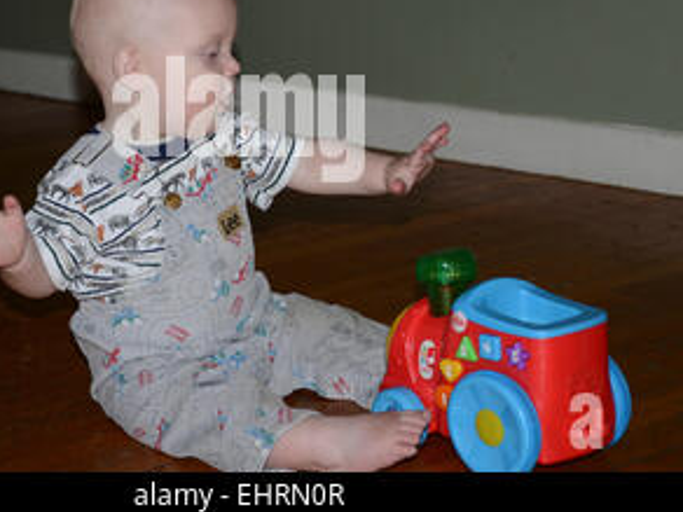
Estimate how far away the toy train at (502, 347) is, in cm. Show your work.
Opposite edges: (391, 325), (627, 430)
Actual span ~ 21.1 cm
Apparent span = sqrt((627 - 391)**2 + (430 - 325)**2) = 258 px
Focal length ~ 1430 px
Distance = focal length * actual span / apparent span = 1430 * 21.1 / 258 = 116.9 cm
